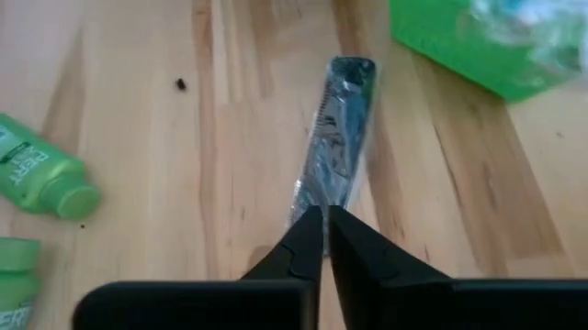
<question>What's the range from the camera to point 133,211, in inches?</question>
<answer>about 7.0 inches</answer>
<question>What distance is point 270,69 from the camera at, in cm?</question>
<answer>about 20.1 centimetres</answer>
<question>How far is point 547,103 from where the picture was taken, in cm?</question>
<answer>about 17.3 centimetres</answer>
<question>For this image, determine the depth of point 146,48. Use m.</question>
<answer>about 0.219 metres</answer>
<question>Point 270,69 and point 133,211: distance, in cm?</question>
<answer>about 12.4 centimetres</answer>
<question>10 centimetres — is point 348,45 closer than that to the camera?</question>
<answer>no</answer>
